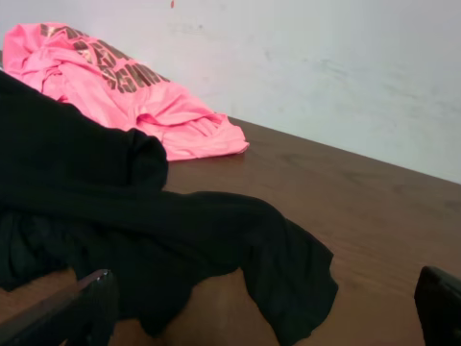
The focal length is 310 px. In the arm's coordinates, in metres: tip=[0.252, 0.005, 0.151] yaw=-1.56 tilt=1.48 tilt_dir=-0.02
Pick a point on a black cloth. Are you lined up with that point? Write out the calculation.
Black cloth: at (62, 205)
Where the gripper would land if lowered vertically: below the image
Error right in the image ≈ -0.121 m
Error up in the image ≈ 0.116 m
Image right, in the arm's axes = (cos(yaw), sin(yaw)) = (cos(-1.56), sin(-1.56)) = (0.011, -1.000)
Image up, in the arm's axes = (-sin(yaw), cos(yaw)) = (1.000, 0.011)
Move = error right * image right + error up * image up = -0.121 * (0.011, -1.000) + 0.116 * (1.000, 0.011) = (0.115, 0.122) m
Target = tip + move = (0.252, 0.005) + (0.115, 0.122) = (0.367, 0.127) m
Distance to move = sqrt(0.115^2 + 0.122^2) = 0.168 m
Lined up (within 0.02 m)? 0.168 >= 0.02, so no
